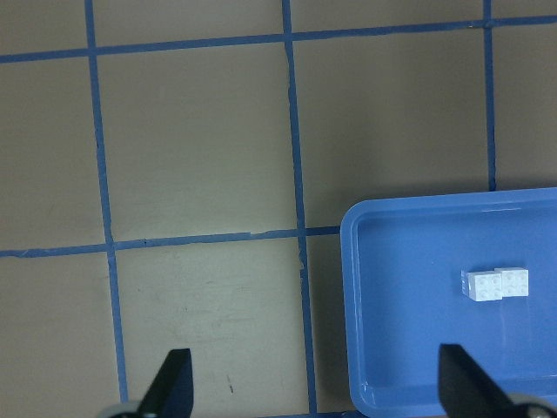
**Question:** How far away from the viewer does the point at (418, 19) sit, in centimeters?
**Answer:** 47.2 cm.

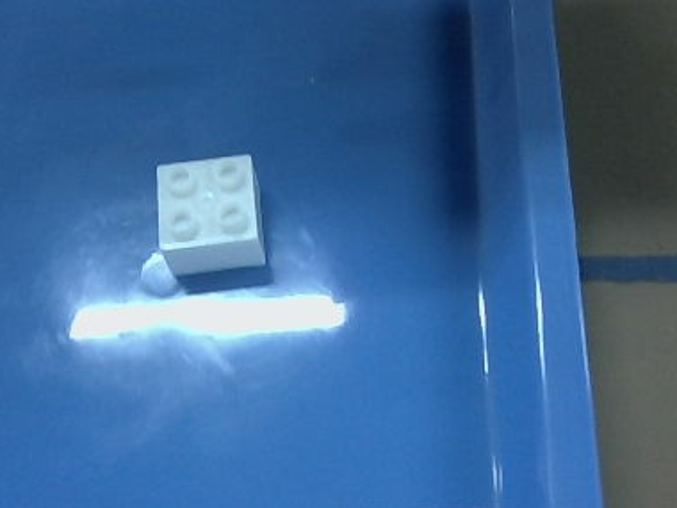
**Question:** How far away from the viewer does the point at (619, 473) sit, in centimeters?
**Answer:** 24.4 cm.

